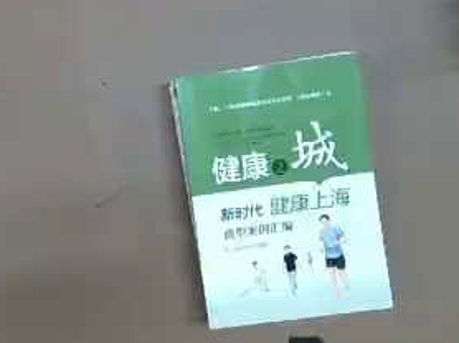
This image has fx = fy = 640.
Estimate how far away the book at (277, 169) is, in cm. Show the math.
Actual size ≈ 23.8 cm
Edges: (263, 67), (299, 318)
Size in pixels = √((299 - 263)² + (318 - 67)²) = 254 px
Distance = focal length × actual size / size in pixels = 640 × 23.8 / 254 = 60.0 cm
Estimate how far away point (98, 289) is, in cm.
64.0
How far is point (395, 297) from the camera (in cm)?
63.6
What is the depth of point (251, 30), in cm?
64.0
